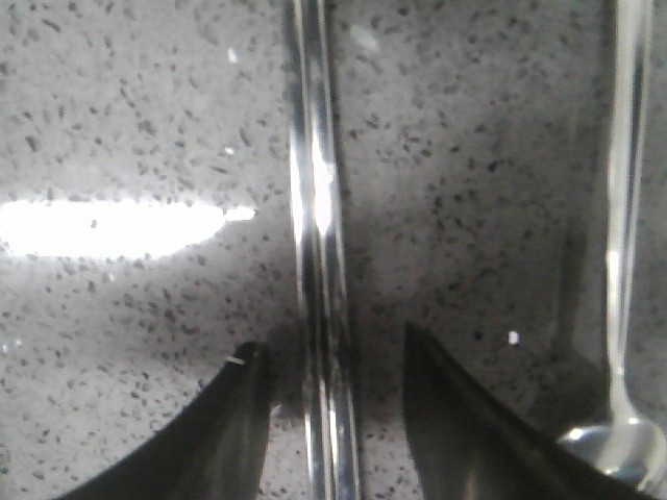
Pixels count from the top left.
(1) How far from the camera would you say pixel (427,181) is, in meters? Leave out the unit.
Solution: 0.117
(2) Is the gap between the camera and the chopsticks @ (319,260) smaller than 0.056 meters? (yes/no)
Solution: No
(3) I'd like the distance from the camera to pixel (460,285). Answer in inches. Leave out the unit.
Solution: 4.9
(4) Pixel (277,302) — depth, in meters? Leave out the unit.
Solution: 0.123
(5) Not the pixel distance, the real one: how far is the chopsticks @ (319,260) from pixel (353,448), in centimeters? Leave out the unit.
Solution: 5.2
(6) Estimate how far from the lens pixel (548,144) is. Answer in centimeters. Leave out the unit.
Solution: 11.6
